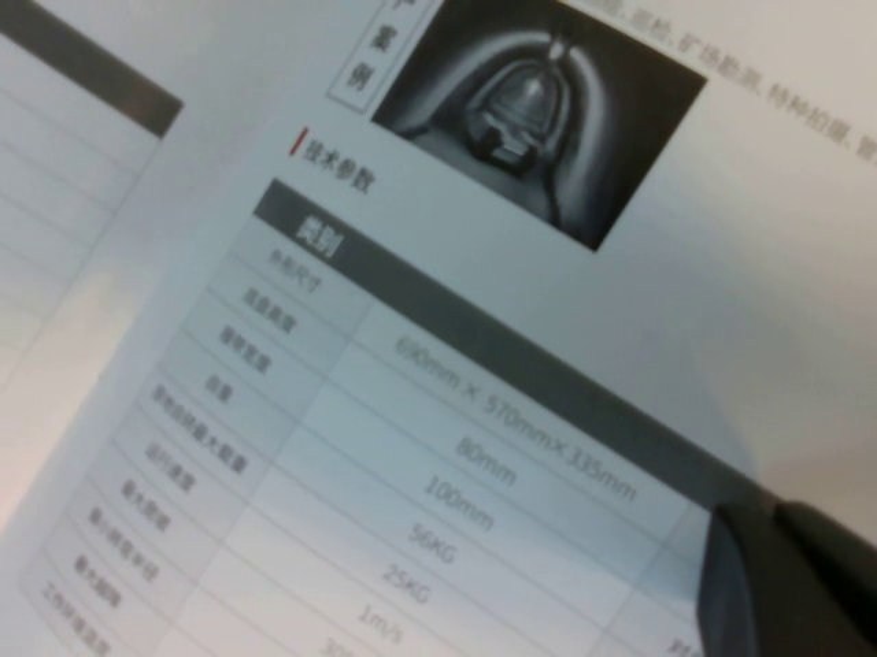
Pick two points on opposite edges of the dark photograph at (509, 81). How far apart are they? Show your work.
Real size ≈ 4.3 cm
Opposite edges: (426, 32), (652, 166)
Size in pixels = sqrt((652 - 426)^2 + (166 - 32)^2) = 263 px
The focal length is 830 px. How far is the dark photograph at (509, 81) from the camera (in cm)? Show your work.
Depth = focal length * real size / size in pixels = 830 * 4.3 / 263 = 13.6 cm
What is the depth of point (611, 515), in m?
0.123
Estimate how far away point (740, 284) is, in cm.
12.5
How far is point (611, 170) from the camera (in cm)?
13.0
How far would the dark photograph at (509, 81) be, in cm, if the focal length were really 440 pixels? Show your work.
Depth = focal length * real size / size in pixels = 440 * 4.3 / 263 = 7.2 cm
